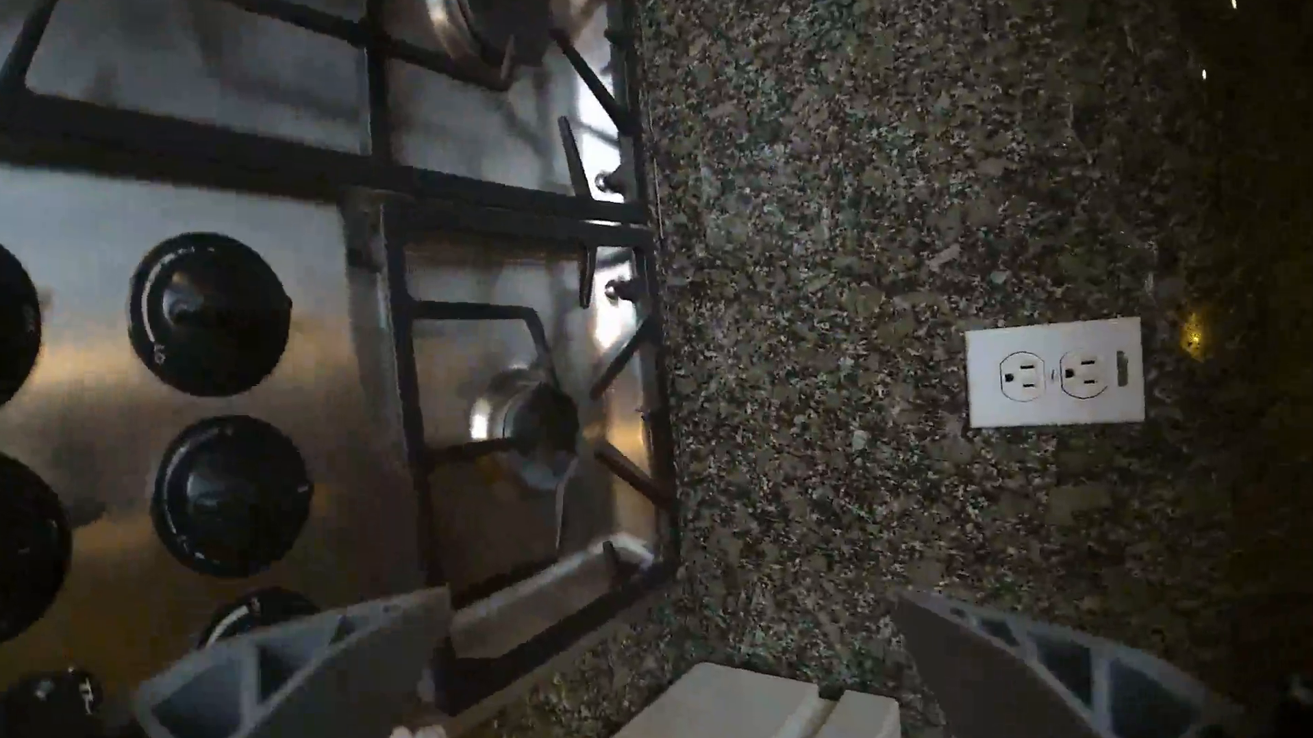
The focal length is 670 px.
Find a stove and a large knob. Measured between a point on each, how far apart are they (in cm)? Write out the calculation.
Stove: pixel (233, 256), depth ≈ 26.4 cm
Large knob: pixel (209, 317), depth ≈ 25.2 cm
Offset across the image ≈ 2.8 cm
Depth offset = 26.4 − 25.2 = 1.2 cm
Straight-line distance = √(offset across the image² + depth offset²) = √(2.8² + 1.2²) = 3.0 cm
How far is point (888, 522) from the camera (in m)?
0.508
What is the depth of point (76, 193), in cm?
21.4
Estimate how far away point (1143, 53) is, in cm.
38.0
